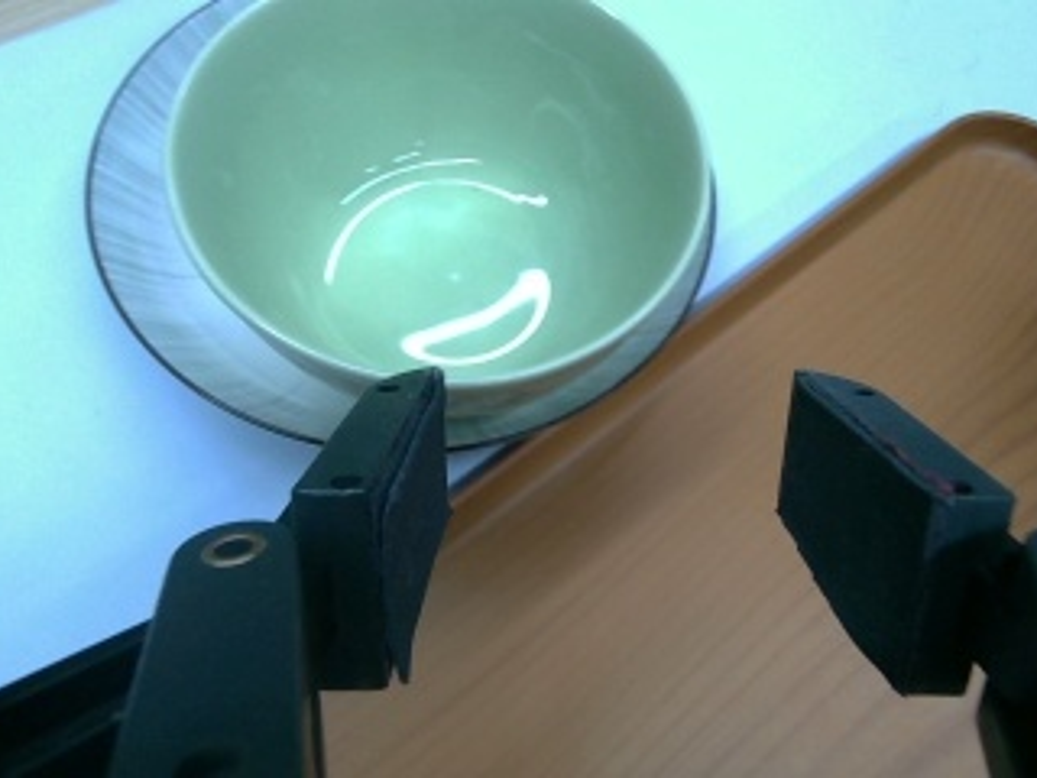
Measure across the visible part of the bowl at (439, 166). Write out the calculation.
Real span ~ 12.3 cm
Edge pixels: (173, 207), (711, 207)
Span in the image = 711 - 173 = 538 px
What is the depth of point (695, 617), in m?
0.192
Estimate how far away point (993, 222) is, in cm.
25.8
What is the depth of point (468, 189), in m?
0.233
